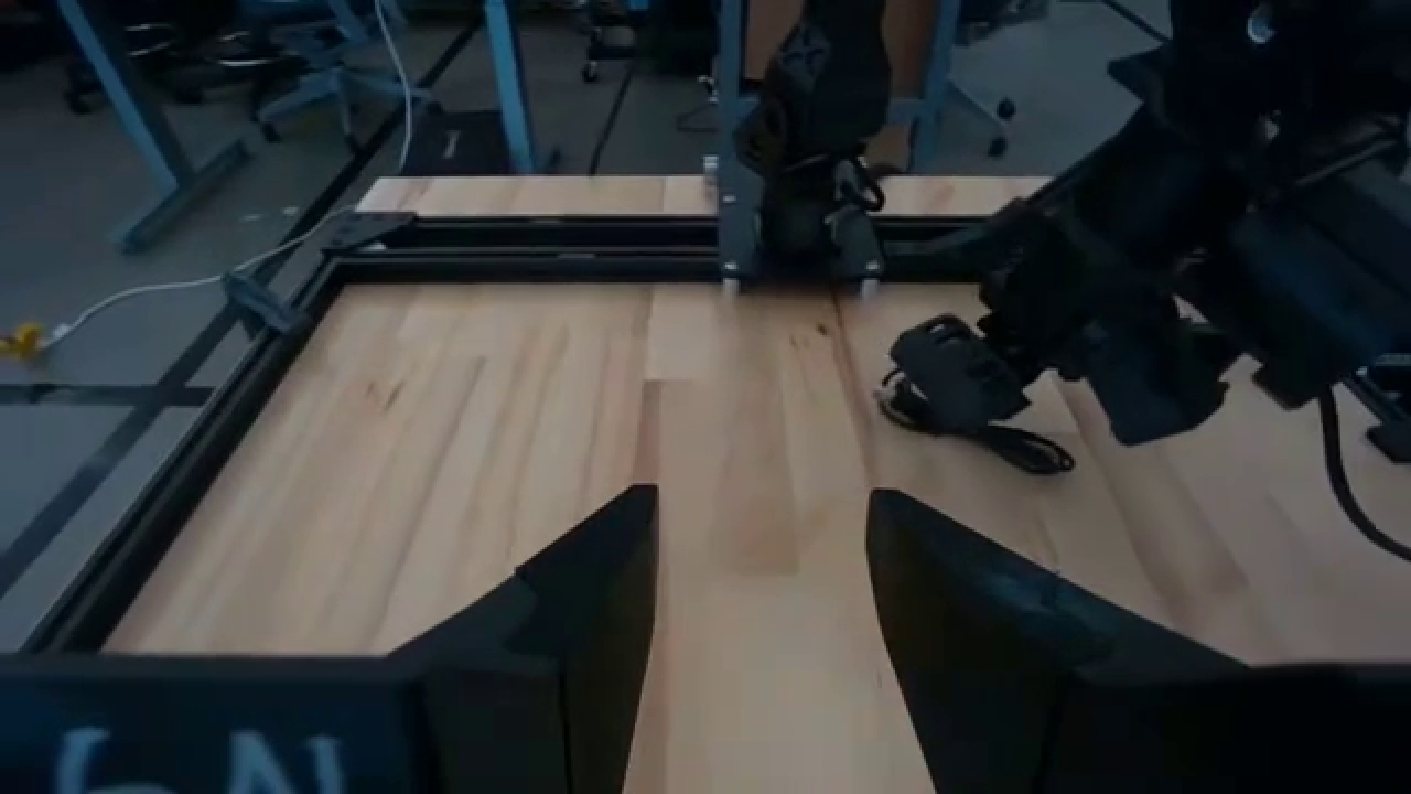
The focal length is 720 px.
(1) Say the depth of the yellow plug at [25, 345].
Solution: Roughly 1.898 metres.
